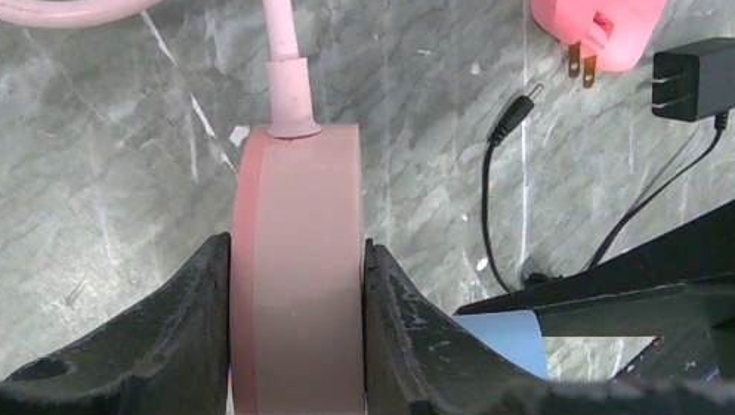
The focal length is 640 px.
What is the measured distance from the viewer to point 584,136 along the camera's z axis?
0.328 m

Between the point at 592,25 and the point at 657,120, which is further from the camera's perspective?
the point at 657,120

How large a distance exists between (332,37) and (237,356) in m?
0.147

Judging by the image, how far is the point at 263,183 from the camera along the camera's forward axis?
13.9cm

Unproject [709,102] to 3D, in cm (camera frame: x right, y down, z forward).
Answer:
(17.3, -5.4, 33.0)

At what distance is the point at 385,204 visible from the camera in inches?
10.88

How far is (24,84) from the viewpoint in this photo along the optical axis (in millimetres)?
193

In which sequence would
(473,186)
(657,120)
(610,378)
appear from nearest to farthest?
(473,186), (657,120), (610,378)

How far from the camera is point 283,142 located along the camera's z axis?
0.487ft

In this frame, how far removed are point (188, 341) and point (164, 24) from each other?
148 millimetres

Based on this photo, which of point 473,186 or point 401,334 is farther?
point 473,186

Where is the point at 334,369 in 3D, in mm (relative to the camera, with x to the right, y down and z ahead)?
(-7, 33, 132)

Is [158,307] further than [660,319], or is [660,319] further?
[660,319]

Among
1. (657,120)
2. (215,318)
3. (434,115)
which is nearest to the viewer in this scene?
(215,318)

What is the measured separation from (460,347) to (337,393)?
0.176 ft

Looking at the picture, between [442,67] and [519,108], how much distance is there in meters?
0.044

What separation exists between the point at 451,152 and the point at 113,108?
146 millimetres

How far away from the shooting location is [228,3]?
218 millimetres

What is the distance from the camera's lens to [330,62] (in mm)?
245

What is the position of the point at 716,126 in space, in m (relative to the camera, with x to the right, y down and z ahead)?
(0.193, -0.045, 0.361)

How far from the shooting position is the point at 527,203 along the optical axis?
320mm

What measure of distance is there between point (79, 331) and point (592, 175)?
0.838 feet

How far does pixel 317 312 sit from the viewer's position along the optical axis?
0.430ft
